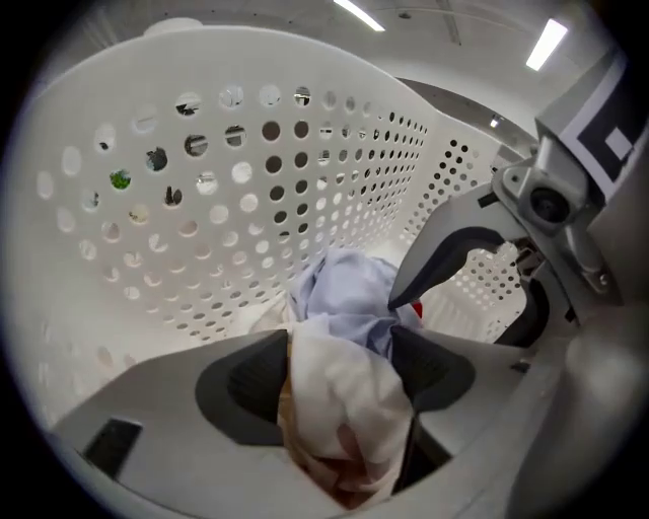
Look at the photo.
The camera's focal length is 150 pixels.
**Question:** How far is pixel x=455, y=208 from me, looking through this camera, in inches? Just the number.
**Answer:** 2.9

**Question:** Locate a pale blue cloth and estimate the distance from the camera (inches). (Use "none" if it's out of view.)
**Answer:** x=351, y=289, 4.3 inches

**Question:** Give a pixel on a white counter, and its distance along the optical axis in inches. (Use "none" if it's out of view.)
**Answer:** none

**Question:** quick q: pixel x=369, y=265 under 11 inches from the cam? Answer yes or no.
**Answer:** Yes.

